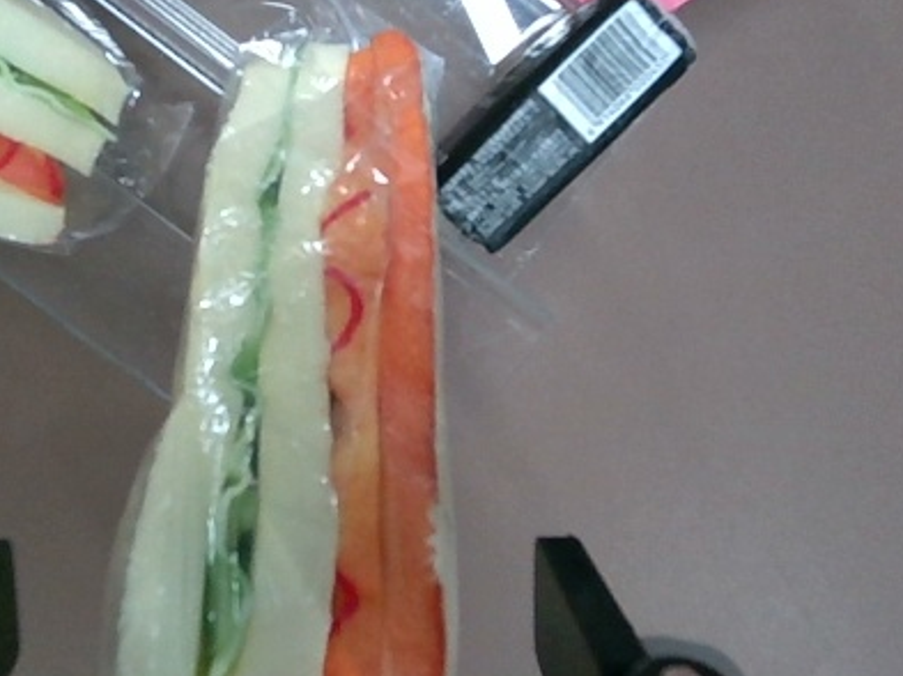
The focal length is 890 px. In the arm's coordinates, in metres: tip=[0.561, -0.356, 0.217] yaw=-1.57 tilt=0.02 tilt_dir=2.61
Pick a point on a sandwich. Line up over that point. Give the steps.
Sandwich: at (295, 415)
Where the gripper would land: (283, 546)
Offset right in the image: about 0.002 m
Offset up in the image: about 0.023 m
Image right, in the arm's axes = (cos(yaw), sin(yaw)) = (cos(-1.57), sin(-1.57)) = (0.001, -1.000)
Image up, in the arm's axes = (-sin(yaw), cos(yaw)) = (1.000, 0.001)
Move = offset right * image right + offset up * image up = 0.002 * (0.001, -1.000) + 0.023 * (1.000, 0.001) = (0.023, -0.002) m
Goal = tip + move = (0.561, -0.356) + (0.023, -0.002) = (0.584, -0.358) m
Length of the move = sqrt(0.023^2 + (-0.002)^2) = 0.023 m
Lined up already (within 0.02 m)? 0.023 >= 0.02, so no
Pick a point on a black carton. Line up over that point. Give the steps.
Black carton: at (564, 118)
Where the gripper would land: (283, 546)
Offset right in the image: about 0.067 m
Offset up in the image: about 0.072 m
Image right, in the arm's axes = (cos(yaw), sin(yaw)) = (cos(-1.57), sin(-1.57)) = (0.001, -1.000)
Image up, in the arm's axes = (-sin(yaw), cos(yaw)) = (1.000, 0.001)
Move = offset right * image right + offset up * image up = 0.067 * (0.001, -1.000) + 0.072 * (1.000, 0.001) = (0.072, -0.067) m
Goal = tip + move = (0.561, -0.356) + (0.072, -0.067) = (0.633, -0.423) m
Length of the move = sqrt(0.072^2 + (-0.067)^2) = 0.098 m
Lined up already (within 0.02 m)? 0.098 >= 0.02, so no
